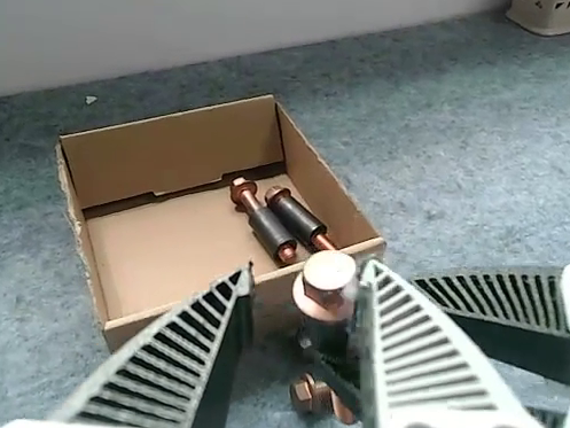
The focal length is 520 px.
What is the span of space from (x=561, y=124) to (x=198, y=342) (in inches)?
18.05

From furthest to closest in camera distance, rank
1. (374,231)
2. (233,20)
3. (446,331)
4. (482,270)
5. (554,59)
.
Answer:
(554,59), (233,20), (374,231), (482,270), (446,331)

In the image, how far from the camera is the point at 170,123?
1.147 ft

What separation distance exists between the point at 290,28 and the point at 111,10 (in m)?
0.18

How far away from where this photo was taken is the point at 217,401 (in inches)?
3.94

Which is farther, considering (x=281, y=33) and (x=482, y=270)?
(x=281, y=33)

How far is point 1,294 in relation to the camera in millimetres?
306

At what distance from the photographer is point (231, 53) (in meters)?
0.52

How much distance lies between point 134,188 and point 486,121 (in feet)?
1.01

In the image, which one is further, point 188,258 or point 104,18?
point 104,18

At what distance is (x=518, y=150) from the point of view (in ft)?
1.42

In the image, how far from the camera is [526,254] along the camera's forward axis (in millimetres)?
350

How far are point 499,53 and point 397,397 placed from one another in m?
0.55

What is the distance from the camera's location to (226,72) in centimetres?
49.5

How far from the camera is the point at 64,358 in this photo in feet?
0.92

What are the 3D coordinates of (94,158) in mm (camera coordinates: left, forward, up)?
(124, 337, 36)

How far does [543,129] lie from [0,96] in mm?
476

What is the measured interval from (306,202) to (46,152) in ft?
0.68

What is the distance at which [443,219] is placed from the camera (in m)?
0.37

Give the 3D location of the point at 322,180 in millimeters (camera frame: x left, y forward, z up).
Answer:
(-25, 337, 22)

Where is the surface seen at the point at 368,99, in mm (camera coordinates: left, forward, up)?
(-77, 476, 106)

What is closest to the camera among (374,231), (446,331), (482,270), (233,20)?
(446,331)

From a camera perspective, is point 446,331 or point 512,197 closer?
point 446,331
